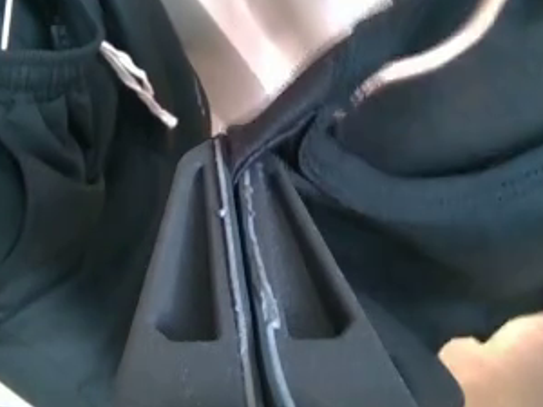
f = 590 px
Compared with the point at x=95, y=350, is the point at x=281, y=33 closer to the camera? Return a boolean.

False

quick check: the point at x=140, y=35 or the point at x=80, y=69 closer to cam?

The point at x=80, y=69

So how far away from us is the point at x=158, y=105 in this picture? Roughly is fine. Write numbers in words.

Fifty-six centimetres

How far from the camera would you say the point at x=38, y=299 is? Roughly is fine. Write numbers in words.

Thirty-seven centimetres

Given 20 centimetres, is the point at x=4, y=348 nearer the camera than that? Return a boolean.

False

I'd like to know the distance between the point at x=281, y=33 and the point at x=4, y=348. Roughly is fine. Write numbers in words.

Sixty-nine centimetres

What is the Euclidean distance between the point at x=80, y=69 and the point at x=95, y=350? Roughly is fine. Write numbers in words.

Twenty centimetres

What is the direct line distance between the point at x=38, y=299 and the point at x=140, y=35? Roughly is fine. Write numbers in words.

Thirty centimetres

